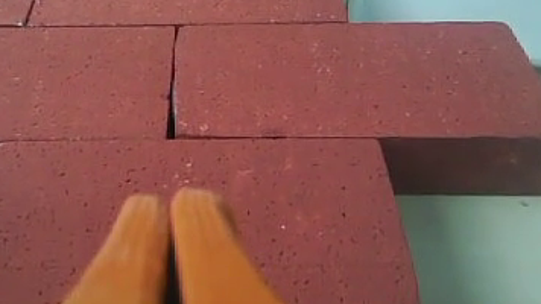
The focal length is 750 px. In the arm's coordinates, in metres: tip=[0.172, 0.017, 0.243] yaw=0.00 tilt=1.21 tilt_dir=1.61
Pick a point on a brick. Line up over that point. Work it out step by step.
Brick: pixel (180, 169)
Going straight down, the gripper lands: below the picture
Gap right in the picture ≈ -0.011 m
Gap up in the picture ≈ 0.211 m
Picture right, in the arm's axes = (cos(yaw), sin(yaw)) = (cos(0.00), sin(0.00)) = (1.000, 0.000)
Picture up, in the arm's axes = (-sin(yaw), cos(yaw)) = (0.000, 1.000)
Move = gap right × picture right + gap up × picture up = -0.011 × (1.000, 0.000) + 0.211 × (0.000, 1.000) = (-0.011, 0.211) m
Target = tip + move = (0.172, 0.017) + (-0.011, 0.211) = (0.161, 0.228) m
Distance to move = √((-0.011)² + 0.211²) = 0.211 m
Lined up already (within 0.02 m)? 0.211 ≥ 0.02, so no
